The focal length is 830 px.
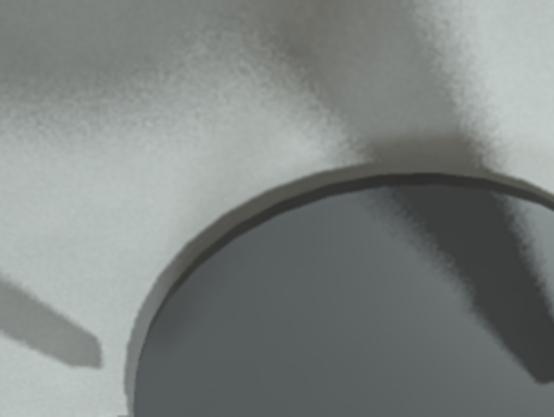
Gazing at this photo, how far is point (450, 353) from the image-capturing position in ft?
0.50

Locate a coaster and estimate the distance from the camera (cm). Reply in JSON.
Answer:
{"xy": [398, 375], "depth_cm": 15.5}

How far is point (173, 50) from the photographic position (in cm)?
12.6

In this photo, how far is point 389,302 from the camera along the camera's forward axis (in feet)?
0.48

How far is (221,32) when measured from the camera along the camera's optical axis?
0.408 feet

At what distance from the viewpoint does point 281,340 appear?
15.1cm

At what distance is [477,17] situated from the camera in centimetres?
12.3

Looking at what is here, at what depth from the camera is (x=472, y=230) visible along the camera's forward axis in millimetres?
138

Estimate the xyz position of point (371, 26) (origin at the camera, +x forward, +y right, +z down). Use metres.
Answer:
(0.124, 0.014, -0.027)

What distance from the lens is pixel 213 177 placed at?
13.8 centimetres
